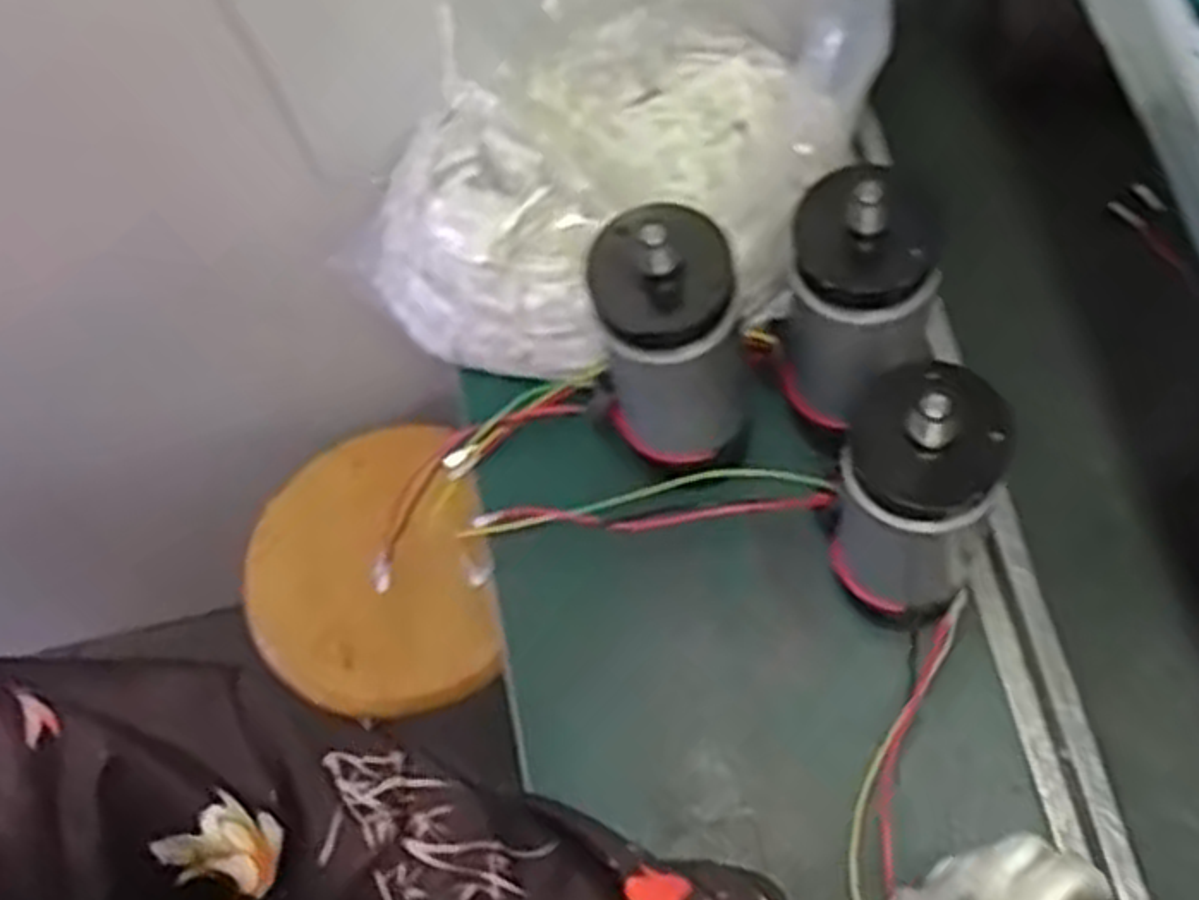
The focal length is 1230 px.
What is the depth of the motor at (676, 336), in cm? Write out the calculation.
Opposite edges: (646, 204), (698, 466)
Physical size ≈ 15.4 cm
Size in pixels = sqrt((698 - 646)^2 + (466 - 204)^2) = 267 px
Distance = focal length * physical size / size in pixels = 1230 * 15.4 / 267 = 70.9 cm
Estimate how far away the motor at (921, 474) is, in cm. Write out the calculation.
Opposite edges: (959, 364), (868, 608)
Physical size ≈ 14.4 cm
Size in pixels = sqrt((959 - 868)^2 + (608 - 364)^2) = 260 px
Distance = focal length * physical size / size in pixels = 1230 * 14.4 / 260 = 68.1 cm
